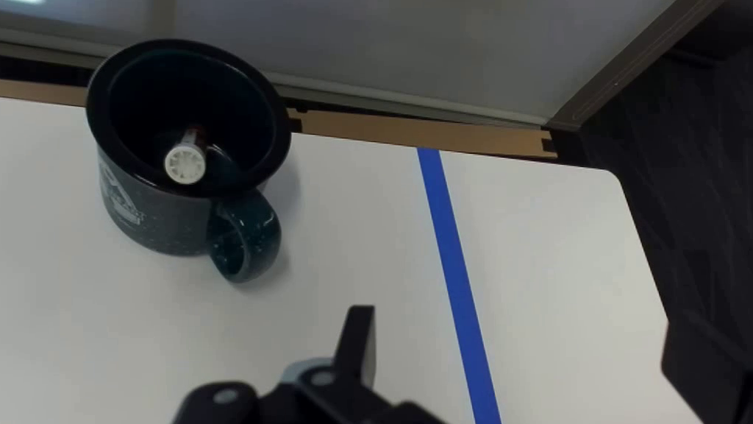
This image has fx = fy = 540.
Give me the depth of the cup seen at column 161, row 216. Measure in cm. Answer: about 30.3 cm
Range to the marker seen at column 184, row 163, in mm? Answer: about 269 mm
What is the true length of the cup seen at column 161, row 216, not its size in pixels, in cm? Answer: about 13.0 cm
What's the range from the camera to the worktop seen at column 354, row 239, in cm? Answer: about 42.0 cm
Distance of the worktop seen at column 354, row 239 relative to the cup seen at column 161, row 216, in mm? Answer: about 151 mm
